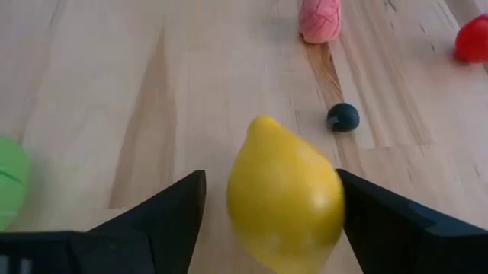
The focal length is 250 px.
**Which is the closer of the pink strawberry at x=320, y=19 and the dark berry to the gripper's fingertips?**
the dark berry

**Would a robot that picked up the yellow lemon and carried it to the pink strawberry at x=320, y=19 need to move it farther from the camera or closer to the camera?**
farther

**Image-space vertical direction of the yellow lemon relative to the pink strawberry at x=320, y=19: up or down?**
down

